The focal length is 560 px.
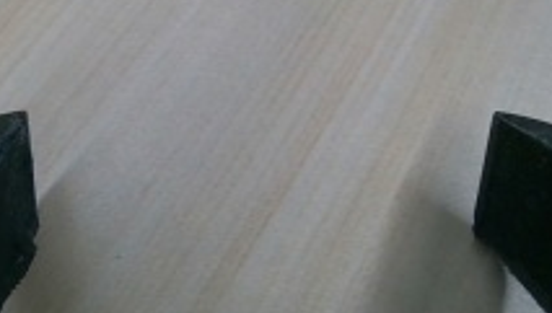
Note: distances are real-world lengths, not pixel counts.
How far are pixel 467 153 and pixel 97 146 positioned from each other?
72 millimetres

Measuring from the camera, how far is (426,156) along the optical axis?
0.369 ft

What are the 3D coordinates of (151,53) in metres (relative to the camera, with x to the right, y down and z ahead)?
(-0.026, -0.022, 0.115)

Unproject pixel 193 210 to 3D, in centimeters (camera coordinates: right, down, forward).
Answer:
(-1.5, 1.0, 10.3)

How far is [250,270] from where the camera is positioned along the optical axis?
0.100m

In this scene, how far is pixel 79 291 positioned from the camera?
9.5 centimetres

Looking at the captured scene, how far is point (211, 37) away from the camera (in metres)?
0.118

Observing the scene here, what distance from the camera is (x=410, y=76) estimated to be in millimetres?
119

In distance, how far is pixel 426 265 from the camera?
0.104 metres

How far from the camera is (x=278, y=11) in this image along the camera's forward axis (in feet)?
0.403

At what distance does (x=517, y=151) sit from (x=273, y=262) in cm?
4.3

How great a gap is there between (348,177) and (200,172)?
1.09 inches

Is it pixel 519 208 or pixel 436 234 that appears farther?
pixel 436 234

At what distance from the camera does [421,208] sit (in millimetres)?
108

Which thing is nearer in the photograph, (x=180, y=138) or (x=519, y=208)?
(x=519, y=208)

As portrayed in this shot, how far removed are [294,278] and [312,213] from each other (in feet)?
0.040

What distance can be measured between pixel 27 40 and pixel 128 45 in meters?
0.022

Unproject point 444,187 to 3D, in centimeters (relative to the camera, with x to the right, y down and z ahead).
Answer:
(3.1, 0.6, 11.0)

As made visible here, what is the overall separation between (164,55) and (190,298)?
50mm

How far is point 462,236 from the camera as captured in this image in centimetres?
10.7
